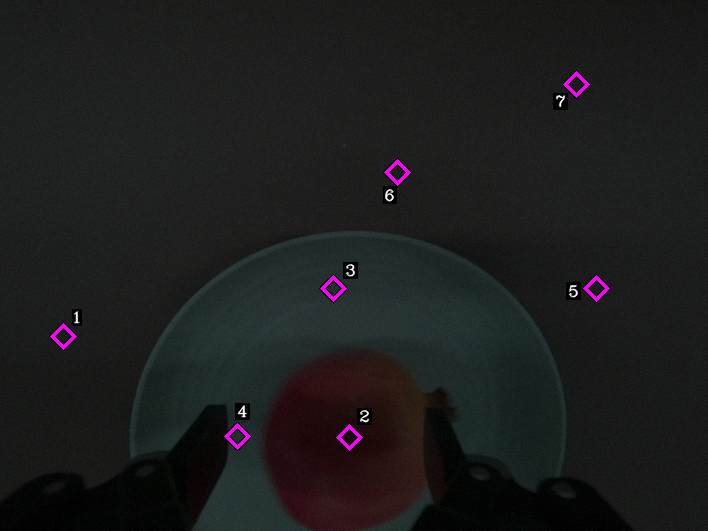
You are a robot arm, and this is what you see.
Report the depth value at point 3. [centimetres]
about 23.0 centimetres

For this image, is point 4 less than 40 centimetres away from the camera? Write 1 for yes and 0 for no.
1

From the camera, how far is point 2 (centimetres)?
about 15.6 centimetres

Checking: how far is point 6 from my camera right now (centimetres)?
about 23.1 centimetres

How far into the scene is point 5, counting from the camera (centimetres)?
about 24.8 centimetres

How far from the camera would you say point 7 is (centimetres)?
about 23.1 centimetres

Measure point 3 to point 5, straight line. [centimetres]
about 15.3 centimetres

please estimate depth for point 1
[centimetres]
about 23.3 centimetres

